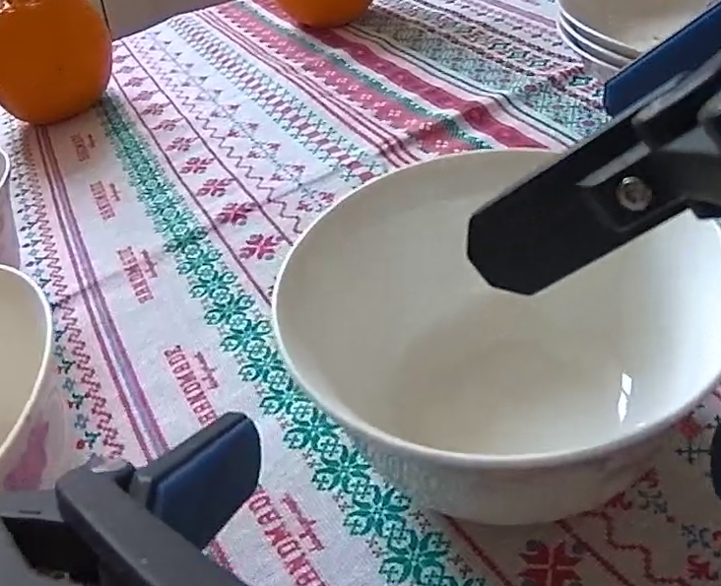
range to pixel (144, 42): 0.514 meters.
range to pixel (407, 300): 0.198 meters.
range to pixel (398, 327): 0.195 meters.
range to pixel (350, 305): 0.187 meters.
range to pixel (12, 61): 0.381 meters.
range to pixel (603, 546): 0.169 meters.
